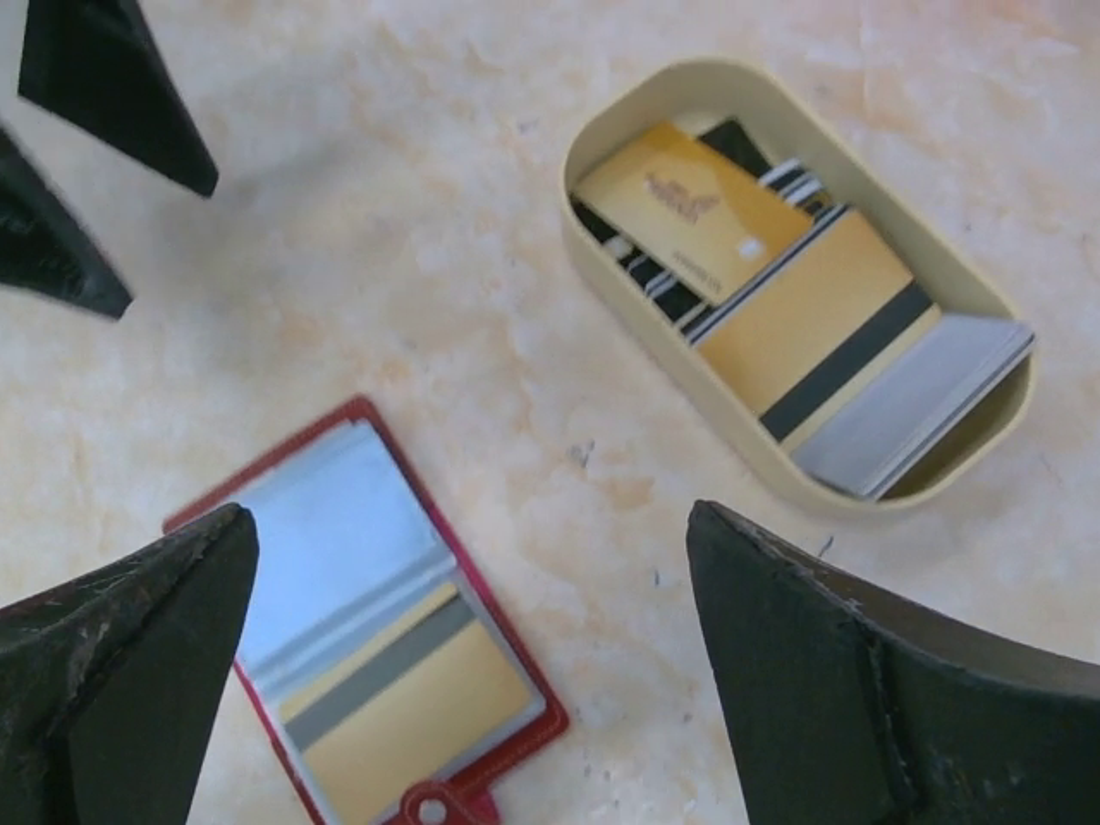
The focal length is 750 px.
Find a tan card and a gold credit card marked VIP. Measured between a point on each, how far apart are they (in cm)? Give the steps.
Tan card: pixel (671, 193), depth ≈ 30.8 cm
Gold credit card marked VIP: pixel (433, 691), depth ≈ 28.3 cm
Offset across the image ≈ 22.0 cm
Depth offset = 30.8 - 28.3 = 2.5 cm
Total distance = √(offset across the image² + depth offset²) = √(22.0² + 2.5²) = 22.1 cm
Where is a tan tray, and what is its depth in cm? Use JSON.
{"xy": [702, 90], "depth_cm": 30.9}
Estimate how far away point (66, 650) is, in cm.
8.1
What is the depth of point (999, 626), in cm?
27.9
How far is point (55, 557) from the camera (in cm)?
31.9
